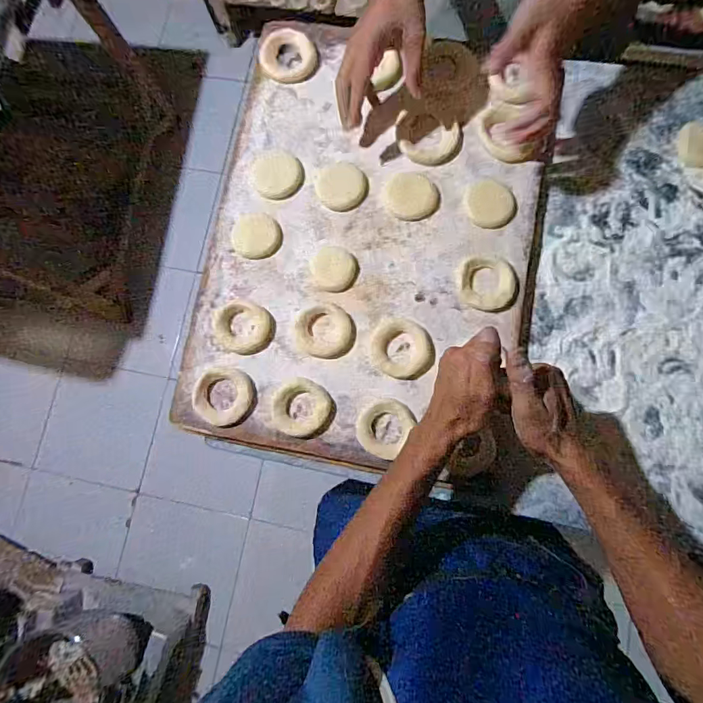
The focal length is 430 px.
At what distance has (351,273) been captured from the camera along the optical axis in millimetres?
569

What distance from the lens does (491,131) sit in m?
0.584

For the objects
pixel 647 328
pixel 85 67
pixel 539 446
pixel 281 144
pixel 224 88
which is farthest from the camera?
pixel 224 88

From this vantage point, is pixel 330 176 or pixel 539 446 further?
pixel 330 176

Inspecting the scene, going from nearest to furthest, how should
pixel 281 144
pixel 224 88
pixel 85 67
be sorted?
pixel 281 144 → pixel 85 67 → pixel 224 88

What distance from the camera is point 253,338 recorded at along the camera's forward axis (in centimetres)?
57.0

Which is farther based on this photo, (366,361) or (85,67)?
(85,67)

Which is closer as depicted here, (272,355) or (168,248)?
(272,355)

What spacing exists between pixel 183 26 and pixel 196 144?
1.590 ft

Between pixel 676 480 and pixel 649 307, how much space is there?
215 mm

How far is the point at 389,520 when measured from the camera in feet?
1.348

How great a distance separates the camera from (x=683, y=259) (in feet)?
1.846

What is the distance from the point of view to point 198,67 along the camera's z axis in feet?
5.685

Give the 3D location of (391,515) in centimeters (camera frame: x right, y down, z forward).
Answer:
(3.8, 15.6, 41.2)

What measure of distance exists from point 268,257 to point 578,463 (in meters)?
0.436

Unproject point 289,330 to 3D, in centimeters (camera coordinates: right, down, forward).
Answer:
(-8.1, -2.8, 56.9)

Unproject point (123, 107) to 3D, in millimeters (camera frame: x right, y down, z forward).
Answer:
(-794, -850, 1509)

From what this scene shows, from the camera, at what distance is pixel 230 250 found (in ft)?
1.919

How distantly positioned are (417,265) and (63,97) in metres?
1.395

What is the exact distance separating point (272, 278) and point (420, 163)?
0.253 meters

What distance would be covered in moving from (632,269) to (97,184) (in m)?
1.536

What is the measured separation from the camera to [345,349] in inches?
21.94

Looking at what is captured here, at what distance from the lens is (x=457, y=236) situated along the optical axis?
567 mm
